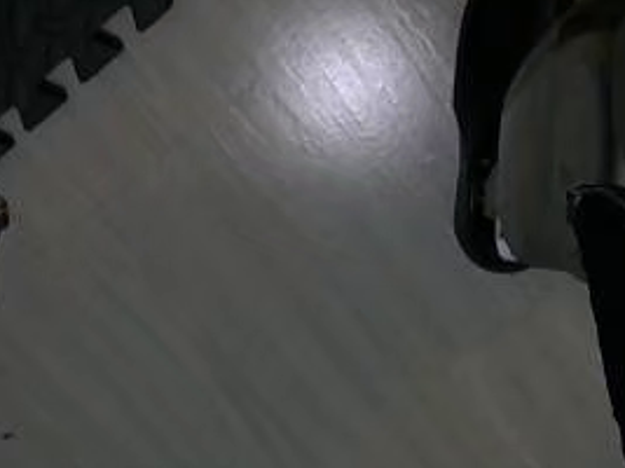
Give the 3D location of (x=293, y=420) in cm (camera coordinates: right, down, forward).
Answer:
(-1.5, 13.0, 69.6)

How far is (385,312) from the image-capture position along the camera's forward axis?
671 mm

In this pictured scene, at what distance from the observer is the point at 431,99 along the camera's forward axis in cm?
62.5

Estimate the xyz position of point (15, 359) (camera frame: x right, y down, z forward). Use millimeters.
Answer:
(-218, 92, 698)

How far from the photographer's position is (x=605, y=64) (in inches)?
10.20

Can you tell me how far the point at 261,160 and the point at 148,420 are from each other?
211mm

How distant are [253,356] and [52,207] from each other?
17.6 centimetres

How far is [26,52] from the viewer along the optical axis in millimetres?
605

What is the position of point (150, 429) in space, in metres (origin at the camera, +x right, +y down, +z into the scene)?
(-0.118, 0.141, 0.705)

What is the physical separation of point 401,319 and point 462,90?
16.9 cm

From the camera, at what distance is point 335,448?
2.302ft

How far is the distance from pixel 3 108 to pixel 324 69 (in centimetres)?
21.6

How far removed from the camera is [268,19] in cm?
60.8

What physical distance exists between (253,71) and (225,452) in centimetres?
27.8

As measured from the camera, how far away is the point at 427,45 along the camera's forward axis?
2.000 ft

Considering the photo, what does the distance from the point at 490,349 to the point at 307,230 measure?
0.481 feet

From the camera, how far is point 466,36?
58.8cm

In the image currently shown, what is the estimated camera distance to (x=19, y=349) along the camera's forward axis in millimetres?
695
